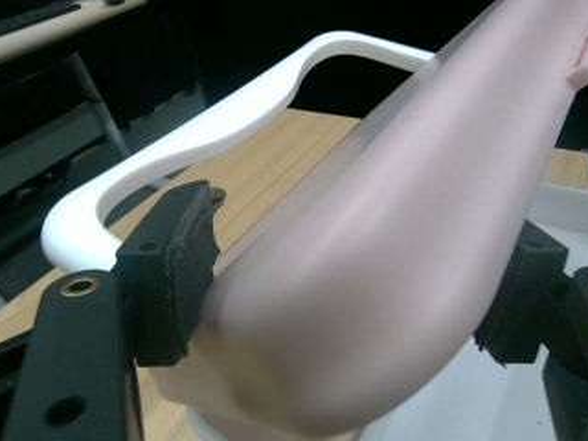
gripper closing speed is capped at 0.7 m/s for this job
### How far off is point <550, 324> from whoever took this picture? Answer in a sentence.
The depth is 72 mm.

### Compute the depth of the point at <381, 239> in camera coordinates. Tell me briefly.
71 mm, roughly.

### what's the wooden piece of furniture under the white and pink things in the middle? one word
table

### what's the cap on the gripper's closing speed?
the closing speed is capped at 0.7 m/s.

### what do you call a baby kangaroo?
a joey

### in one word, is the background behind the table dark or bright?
dark

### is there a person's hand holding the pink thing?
no, a gripper is

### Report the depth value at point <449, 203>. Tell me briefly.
Roughly 77 mm.

